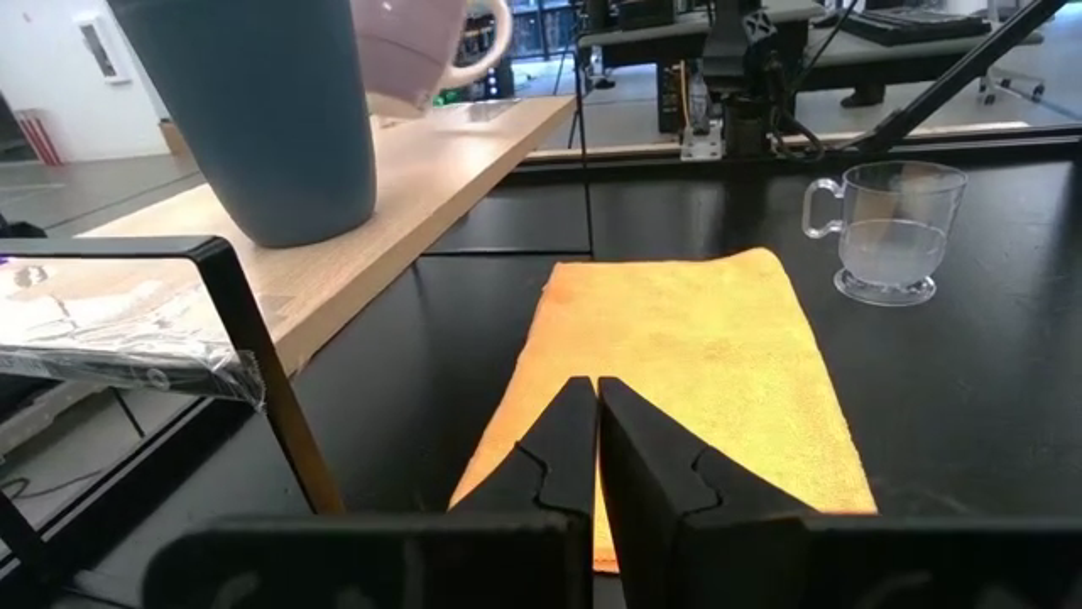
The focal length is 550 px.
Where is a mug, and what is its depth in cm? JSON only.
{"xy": [900, 195], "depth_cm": 35.5}
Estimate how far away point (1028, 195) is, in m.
0.506
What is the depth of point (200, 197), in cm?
30.4
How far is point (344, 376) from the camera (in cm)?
39.2
